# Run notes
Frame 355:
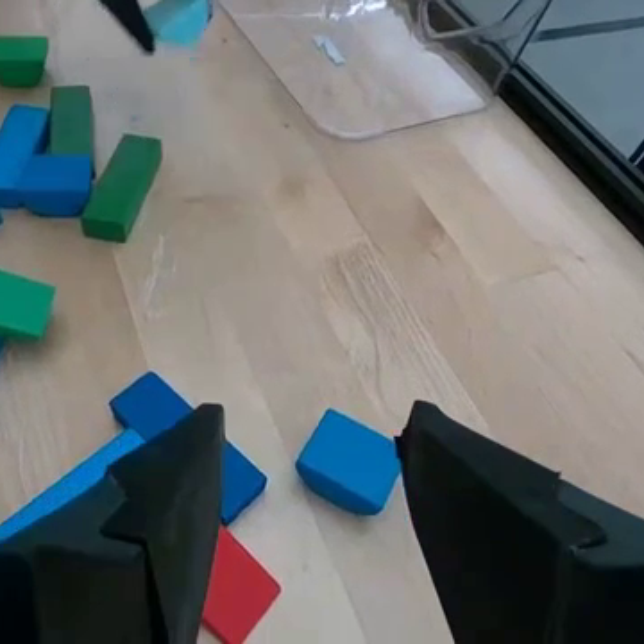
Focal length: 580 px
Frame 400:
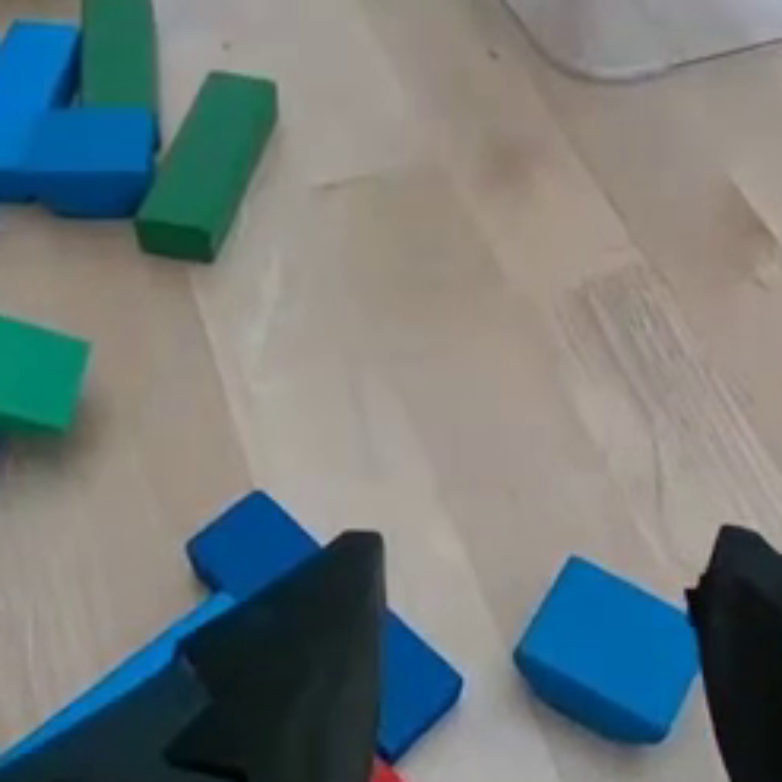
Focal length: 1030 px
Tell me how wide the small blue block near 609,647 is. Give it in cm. 4
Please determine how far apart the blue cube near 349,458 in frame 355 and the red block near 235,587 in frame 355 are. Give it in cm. 7
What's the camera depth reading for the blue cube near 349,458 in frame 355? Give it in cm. 24
